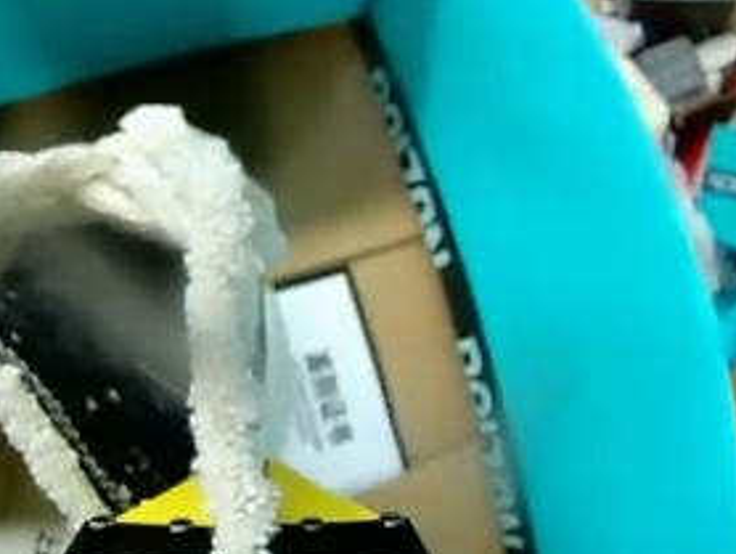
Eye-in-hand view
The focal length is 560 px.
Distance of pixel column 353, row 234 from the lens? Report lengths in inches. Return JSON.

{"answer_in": 11.6}

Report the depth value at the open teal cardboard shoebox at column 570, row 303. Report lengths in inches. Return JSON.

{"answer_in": 8.6}

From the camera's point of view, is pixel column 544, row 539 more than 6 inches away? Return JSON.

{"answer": true}

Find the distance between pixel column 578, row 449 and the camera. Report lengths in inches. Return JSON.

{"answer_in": 8.9}

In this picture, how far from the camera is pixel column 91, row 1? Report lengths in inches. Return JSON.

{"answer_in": 8.3}

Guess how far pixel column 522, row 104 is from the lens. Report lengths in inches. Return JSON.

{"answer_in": 8.6}

